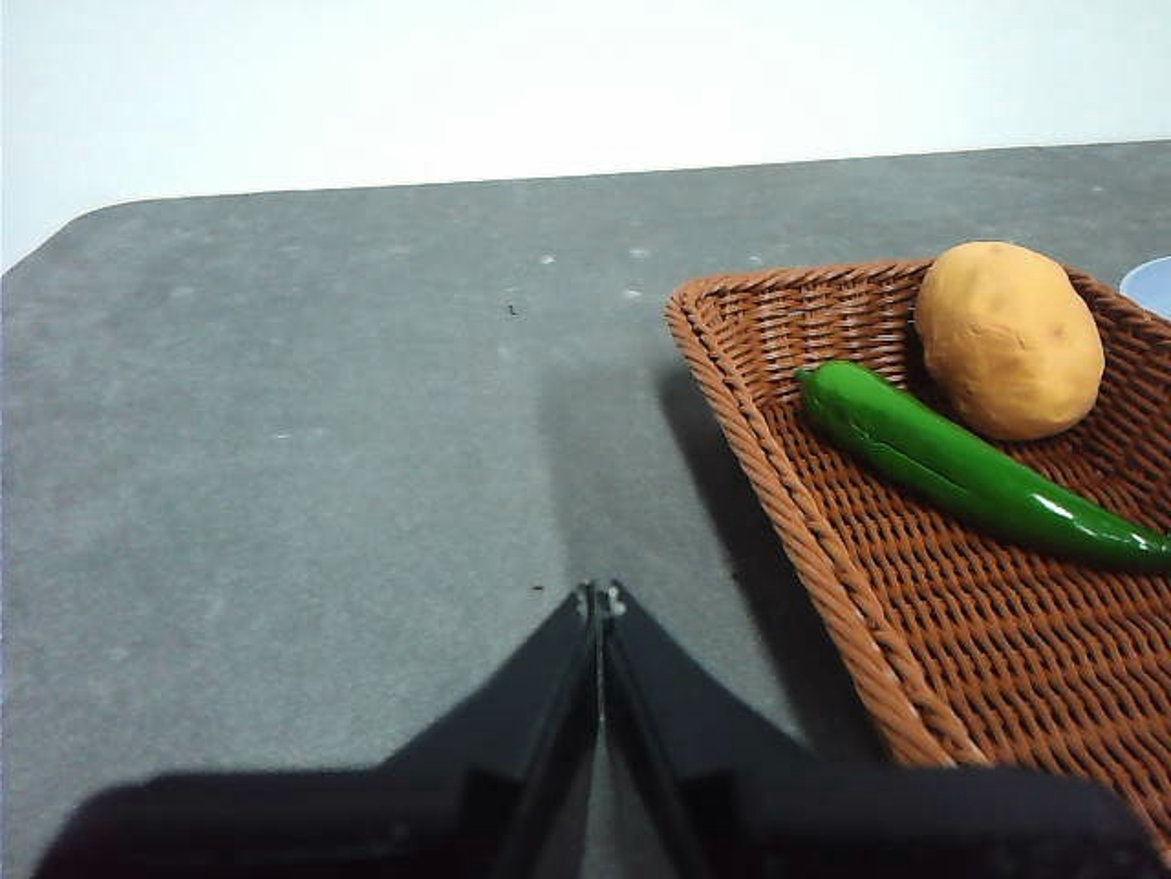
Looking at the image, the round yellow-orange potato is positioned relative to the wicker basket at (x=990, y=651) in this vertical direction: up.
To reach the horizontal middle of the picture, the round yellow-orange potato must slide left.
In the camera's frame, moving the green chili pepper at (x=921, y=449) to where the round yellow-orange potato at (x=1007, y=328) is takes 1.6 inches right, 1.9 inches up and 0.7 inches forward.
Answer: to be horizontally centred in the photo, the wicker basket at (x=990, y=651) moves left.
